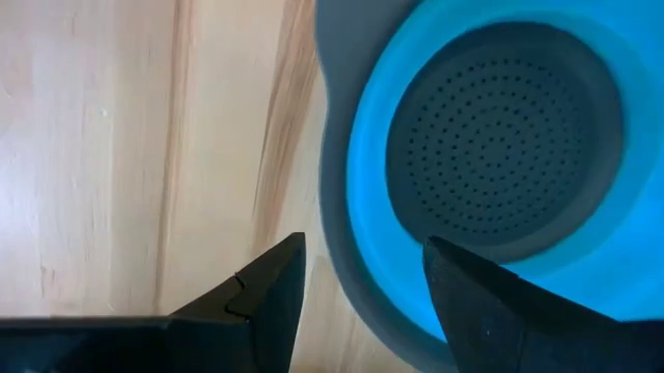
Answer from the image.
Question: Estimate the camera's range to the surface at (184, 283). (Unit: millimeters)
Answer: 222 millimetres

Question: Tell me the distance from the camera to the surface at (117, 106). (Unit: millimeters)
Answer: 189 millimetres

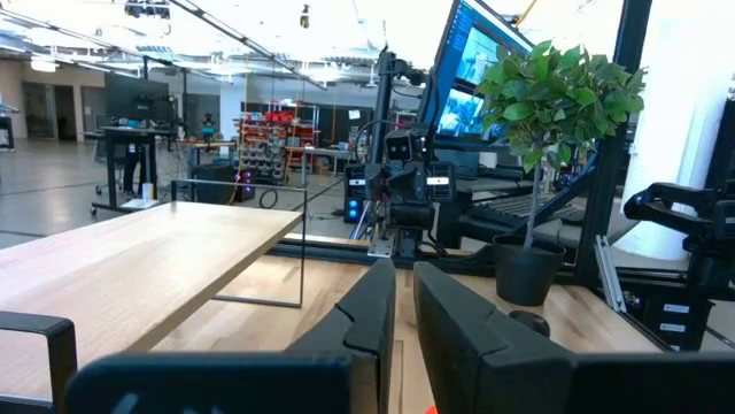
Question: Estimate the camera's range to the surface at (271, 78). (Unit: millimeters)
Answer: 3994 millimetres

Question: Tell me the distance from the camera to the surface at (109, 79). (Unit: millimeters)
Answer: 2767 millimetres

